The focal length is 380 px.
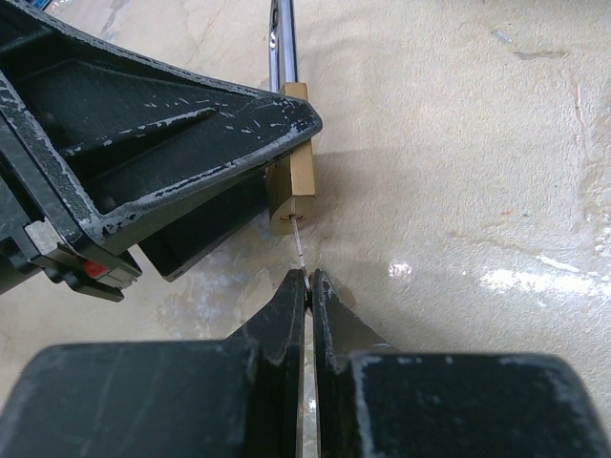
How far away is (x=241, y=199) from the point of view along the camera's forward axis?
0.603 feet

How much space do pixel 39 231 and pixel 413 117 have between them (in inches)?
5.81

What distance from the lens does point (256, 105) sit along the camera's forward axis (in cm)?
12.6

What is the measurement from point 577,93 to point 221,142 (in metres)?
0.13

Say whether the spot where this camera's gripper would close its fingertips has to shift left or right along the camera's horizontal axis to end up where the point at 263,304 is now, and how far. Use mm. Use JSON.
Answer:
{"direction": "left", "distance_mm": 23}

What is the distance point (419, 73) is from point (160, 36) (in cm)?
22.8

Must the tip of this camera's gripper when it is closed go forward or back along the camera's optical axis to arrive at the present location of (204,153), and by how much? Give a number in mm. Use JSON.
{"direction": "back", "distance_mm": 33}

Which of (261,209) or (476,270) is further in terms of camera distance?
(261,209)

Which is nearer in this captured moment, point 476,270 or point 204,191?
point 204,191

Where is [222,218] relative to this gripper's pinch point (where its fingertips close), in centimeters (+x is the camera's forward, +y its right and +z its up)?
(3.0, -4.2, 2.6)

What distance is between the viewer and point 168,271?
16.8 cm

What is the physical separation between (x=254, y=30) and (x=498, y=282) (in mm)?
212

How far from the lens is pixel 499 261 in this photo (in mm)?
139

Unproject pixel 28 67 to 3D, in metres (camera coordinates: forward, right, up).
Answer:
(0.107, -0.082, 0.048)

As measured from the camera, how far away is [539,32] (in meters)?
0.15

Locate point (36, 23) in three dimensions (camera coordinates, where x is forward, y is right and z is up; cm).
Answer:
(10.3, -7.6, 5.9)

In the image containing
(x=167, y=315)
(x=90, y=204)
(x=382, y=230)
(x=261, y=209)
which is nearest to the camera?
(x=90, y=204)

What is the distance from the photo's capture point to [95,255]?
96mm

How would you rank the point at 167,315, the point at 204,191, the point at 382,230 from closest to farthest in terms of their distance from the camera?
the point at 204,191, the point at 382,230, the point at 167,315

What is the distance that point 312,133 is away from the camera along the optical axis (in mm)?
130

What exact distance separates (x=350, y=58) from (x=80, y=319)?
245 mm

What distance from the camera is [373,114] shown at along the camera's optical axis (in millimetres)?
181

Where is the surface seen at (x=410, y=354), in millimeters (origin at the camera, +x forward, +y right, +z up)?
(33, 9, -11)

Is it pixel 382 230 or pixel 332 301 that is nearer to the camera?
pixel 332 301

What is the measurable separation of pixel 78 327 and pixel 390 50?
26.6 centimetres

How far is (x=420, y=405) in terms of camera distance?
1.20 inches

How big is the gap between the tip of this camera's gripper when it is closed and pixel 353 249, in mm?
30
